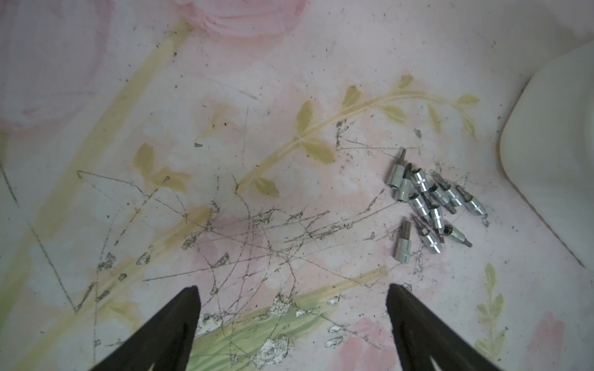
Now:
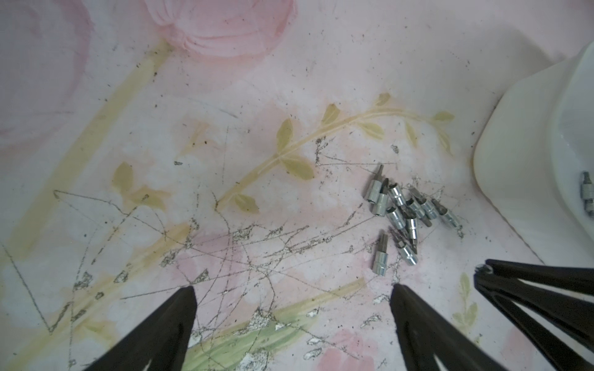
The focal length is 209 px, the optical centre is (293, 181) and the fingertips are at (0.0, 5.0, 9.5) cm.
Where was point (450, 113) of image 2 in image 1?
[475, 96]
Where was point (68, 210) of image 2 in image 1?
[92, 191]
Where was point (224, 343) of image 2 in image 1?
[245, 328]
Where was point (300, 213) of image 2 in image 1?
[320, 197]
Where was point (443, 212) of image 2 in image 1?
[468, 199]
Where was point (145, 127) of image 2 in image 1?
[166, 108]
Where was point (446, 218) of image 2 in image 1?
[470, 206]
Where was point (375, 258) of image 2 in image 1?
[398, 245]
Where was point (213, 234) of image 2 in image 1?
[233, 217]
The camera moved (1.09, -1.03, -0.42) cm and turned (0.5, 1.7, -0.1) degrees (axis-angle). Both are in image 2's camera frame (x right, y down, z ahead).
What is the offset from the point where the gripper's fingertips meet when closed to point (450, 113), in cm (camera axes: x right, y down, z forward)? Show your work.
In image 1: (475, 96)
Lens distortion: small
Without the rotation = (475, 96) rotated by (-0.5, -1.7, 0.1) degrees = (464, 100)
Shift in x = 464 - 450 = 14 px
Pixels from centre = 464 - 293 = 171 px
Depth = (focal length × move right - pixels from centre × move ahead) / shift = (209 × 1.09 - 171 × (-0.42)) / 14 = (227.81 - (-71.82)) / 14 = 299.63 / 14 = 21.4 cm
Right of the camera ≈ 16.2 cm
Down from the camera ≈ -6.5 cm
From the fingertips = (right, down, depth) - fingertips = (16.2, -6.5, 21.4) - (0.0, 5.0, 9.5) = (16.2, -11.5, 11.9) cm
Between the fingers? no
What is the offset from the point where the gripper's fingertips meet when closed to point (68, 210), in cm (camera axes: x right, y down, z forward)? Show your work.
In image 1: (92, 191)
Lens distortion: small
Without the rotation = (92, 191) rotated by (-0.5, -1.7, 0.1) degrees = (80, 193)
Shift in y = 193 - 210 = -17 px
Pixels from centre = 193 - 181 = 12 px
Depth = (focal length × move down - pixels from centre × move ahead) / shift = (209 × (-1.03) - 12 × (-0.42)) / (-17) = (-215.27 - (-5.04)) / (-17) = -210.23 / (-17) = 12.4 cm
Right of the camera = (x - centre x) × depth / focal length = (68 - 293) × 12.4 / 209 = -13.3 cm
Down from the camera = (y - centre y) × depth / focal length = (210 - 181) × 12.4 / 209 = 1.7 cm
From the fingertips = (right, down, depth) - fingertips = (-13.3, 1.7, 12.4) - (0.0, 5.0, 9.5) = (-13.3, -3.3, 2.9) cm
Between the fingers? no
